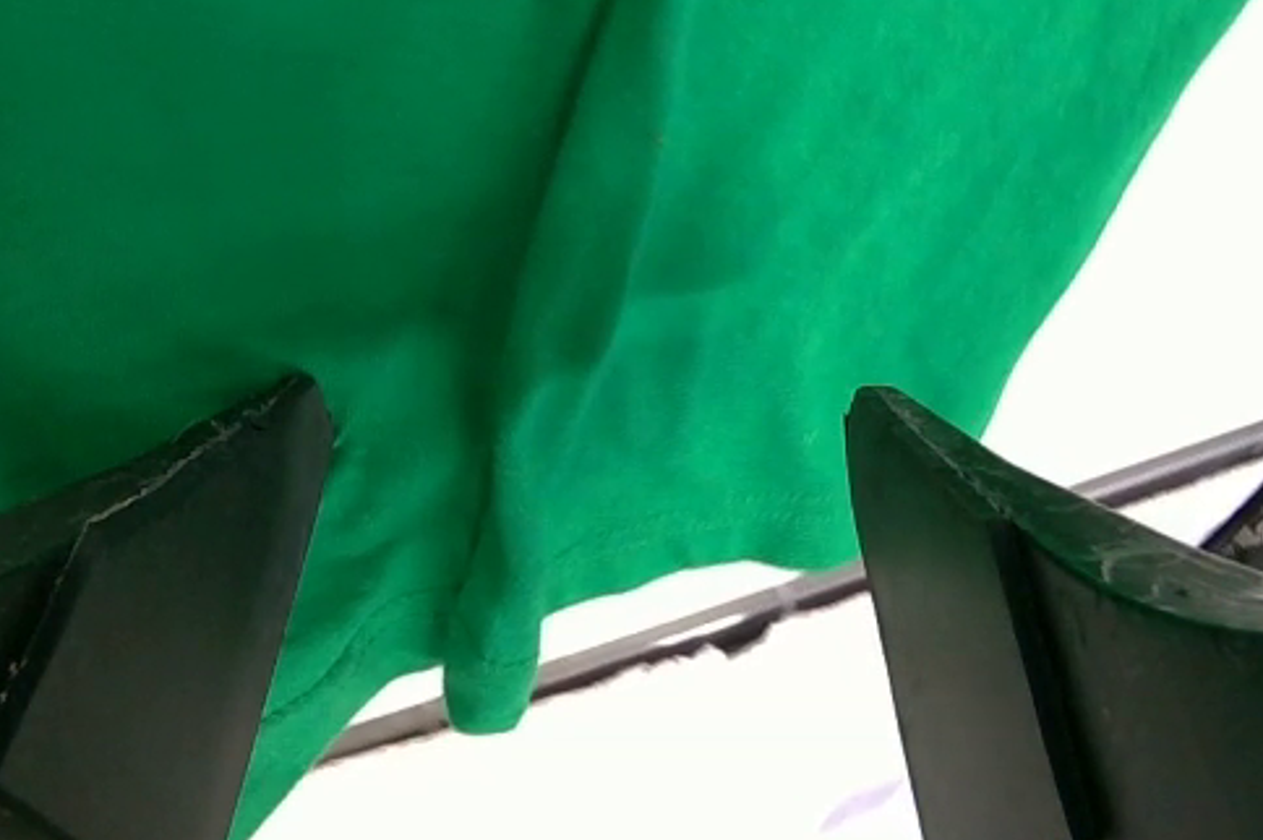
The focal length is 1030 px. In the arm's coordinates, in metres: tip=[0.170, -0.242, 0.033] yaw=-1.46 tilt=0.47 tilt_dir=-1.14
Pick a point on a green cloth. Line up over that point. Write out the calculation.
Green cloth: at (611, 58)
Where the gripper would land: (558, 368)
Offset right in the picture ≈ 0.011 m
Offset up in the picture ≈ 0.047 m
Picture right, in the arm's axes = (cos(yaw), sin(yaw)) = (cos(-1.46), sin(-1.46)) = (0.111, -0.994)
Picture up, in the arm's axes = (-sin(yaw), cos(yaw)) = (0.994, 0.111)
Move = offset right * picture right + offset up * picture up = 0.011 * (0.111, -0.994) + 0.047 * (0.994, 0.111) = (0.048, -0.006) m
Target = tip + move = (0.170, -0.242) + (0.048, -0.006) = (0.218, -0.248) m
Length of the move = sqrt(0.048^2 + (-0.006)^2) = 0.048 m
Already lined up (within 0.02 m)? 0.048 >= 0.02, so no
